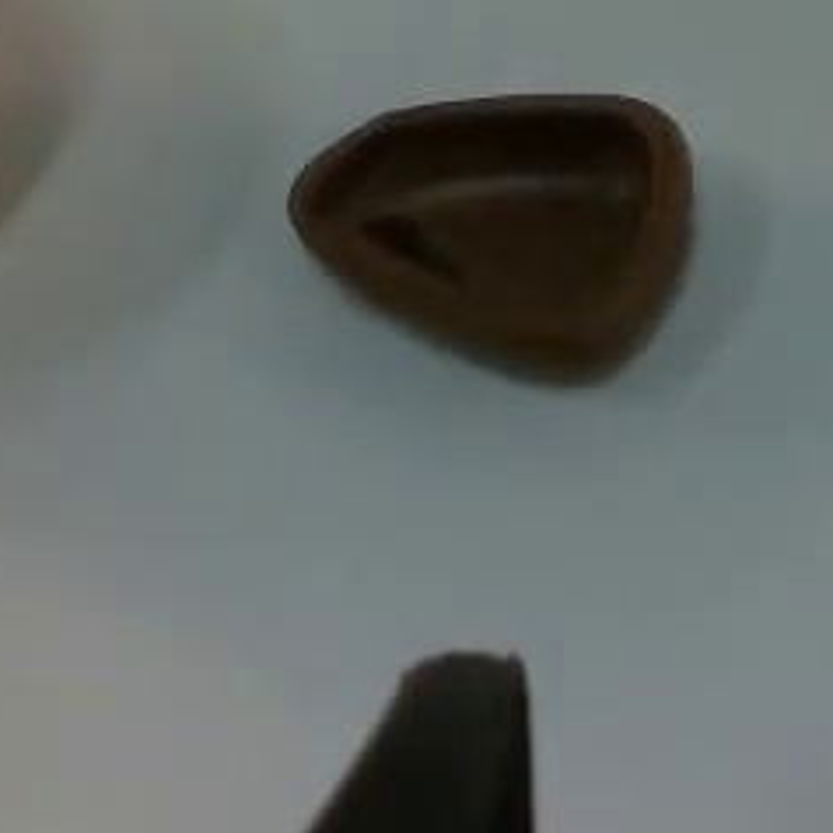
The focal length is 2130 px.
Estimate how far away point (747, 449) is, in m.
0.462
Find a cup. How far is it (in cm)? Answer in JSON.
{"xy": [498, 229], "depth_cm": 49.7}
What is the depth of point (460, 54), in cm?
55.0
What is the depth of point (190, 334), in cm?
49.8
